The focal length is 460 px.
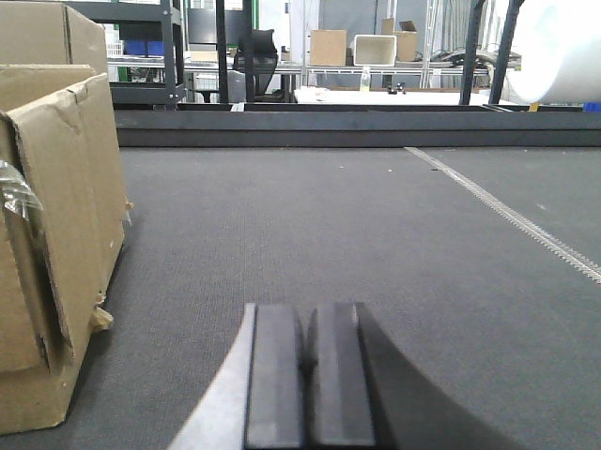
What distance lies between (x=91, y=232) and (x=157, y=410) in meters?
0.142

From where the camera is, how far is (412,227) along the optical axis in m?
0.599

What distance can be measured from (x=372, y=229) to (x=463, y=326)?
21.3 centimetres

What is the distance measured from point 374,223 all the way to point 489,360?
27.7 cm

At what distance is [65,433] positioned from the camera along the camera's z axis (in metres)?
0.282

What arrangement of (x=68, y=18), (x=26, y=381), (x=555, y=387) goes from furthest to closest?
(x=68, y=18), (x=555, y=387), (x=26, y=381)

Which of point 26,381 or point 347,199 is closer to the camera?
point 26,381

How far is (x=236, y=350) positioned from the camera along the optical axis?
0.295 ft

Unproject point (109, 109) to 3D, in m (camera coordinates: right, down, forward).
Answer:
(-0.194, -0.102, 0.478)

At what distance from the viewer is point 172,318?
0.398m

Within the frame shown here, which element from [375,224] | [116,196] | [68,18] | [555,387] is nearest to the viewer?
[555,387]

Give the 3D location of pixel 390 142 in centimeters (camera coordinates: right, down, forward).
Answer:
(21.0, -15.2, 106.8)

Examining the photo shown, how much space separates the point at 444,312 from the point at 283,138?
2.290ft

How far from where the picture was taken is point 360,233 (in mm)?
576

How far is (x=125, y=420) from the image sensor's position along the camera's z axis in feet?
0.959

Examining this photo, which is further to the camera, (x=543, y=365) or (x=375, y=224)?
(x=375, y=224)

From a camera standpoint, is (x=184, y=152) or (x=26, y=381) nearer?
(x=26, y=381)

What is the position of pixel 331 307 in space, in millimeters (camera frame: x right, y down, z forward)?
(7, 22, 102)

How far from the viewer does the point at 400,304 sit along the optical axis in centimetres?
42.6

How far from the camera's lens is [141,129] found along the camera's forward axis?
955 mm

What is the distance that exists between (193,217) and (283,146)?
0.467 meters

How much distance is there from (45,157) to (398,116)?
0.885 m

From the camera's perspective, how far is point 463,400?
31.6cm
